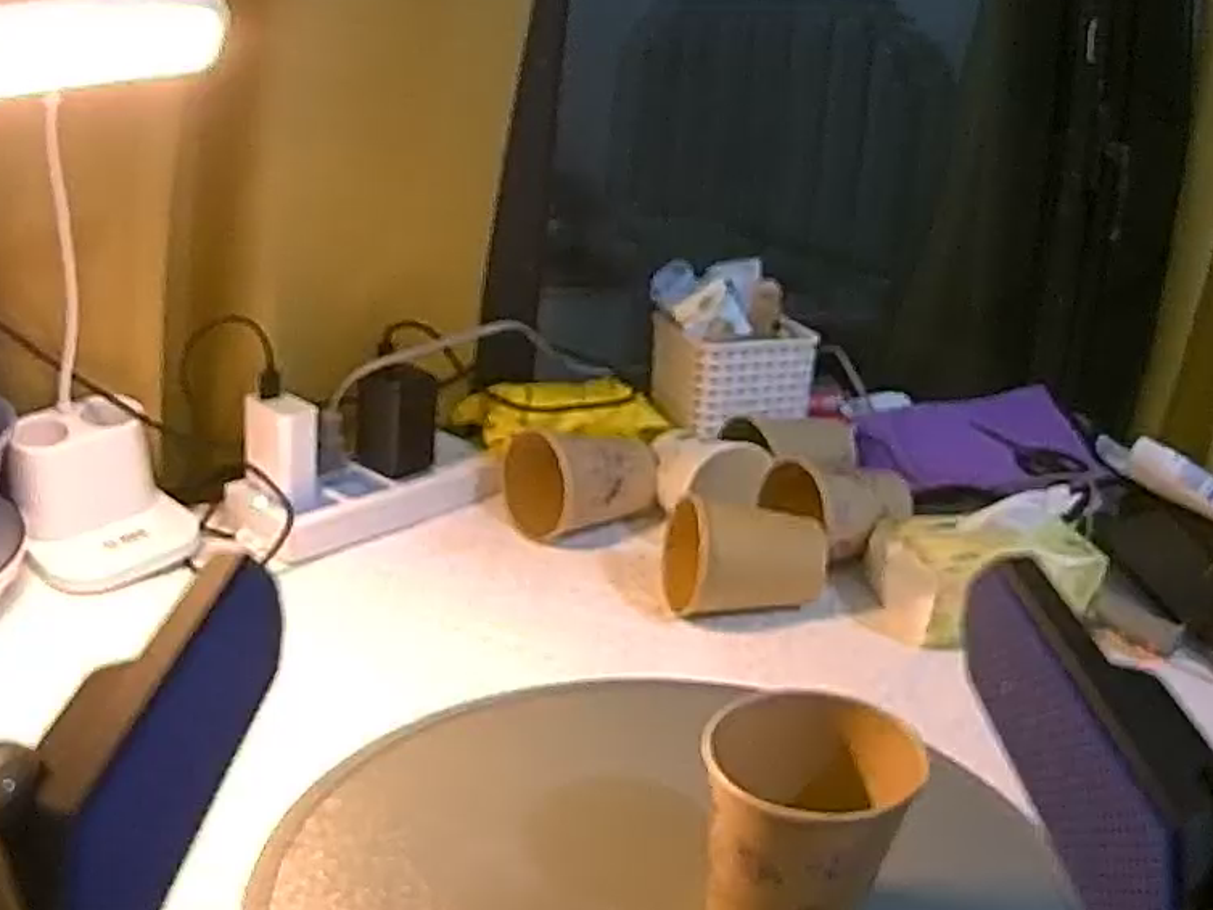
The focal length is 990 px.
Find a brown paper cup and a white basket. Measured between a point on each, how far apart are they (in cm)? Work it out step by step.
Brown paper cup: pixel (813, 774), depth ≈ 32.5 cm
White basket: pixel (705, 381), depth ≈ 69.7 cm
Offset across the image ≈ 11.8 cm
Depth offset = 69.7 - 32.5 = 37.2 cm
Straight-line distance = √(offset across the image² + depth offset²) = √(11.8² + 37.2²) = 39.0 cm
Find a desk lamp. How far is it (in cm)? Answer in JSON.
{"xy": [98, 520], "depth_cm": 51.3}
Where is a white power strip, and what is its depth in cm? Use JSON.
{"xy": [357, 505], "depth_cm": 58.7}
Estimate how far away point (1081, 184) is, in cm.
119.2
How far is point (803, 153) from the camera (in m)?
1.022
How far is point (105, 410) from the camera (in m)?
0.532
